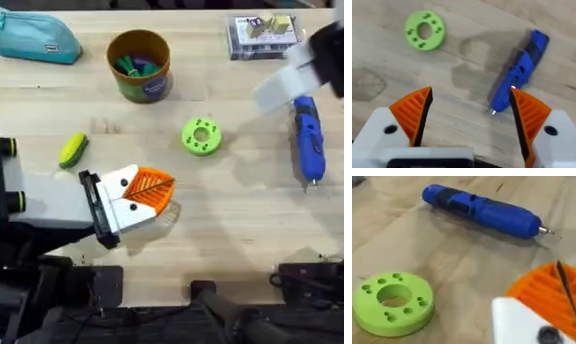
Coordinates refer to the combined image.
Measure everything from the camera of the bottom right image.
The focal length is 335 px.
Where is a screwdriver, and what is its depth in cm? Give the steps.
Pixel: (481, 210)
Opposite edges: (423, 190), (551, 233)
Apparent size = √((551 - 423)² + (233 - 190)²) = 135 px
Physical size ≈ 22.6 cm
Depth = focal length × physical size / apparent size = 335 × 22.6 / 135 = 56.1 cm
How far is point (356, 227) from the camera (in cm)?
51.5
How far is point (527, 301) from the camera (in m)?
0.132
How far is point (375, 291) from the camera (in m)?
0.375
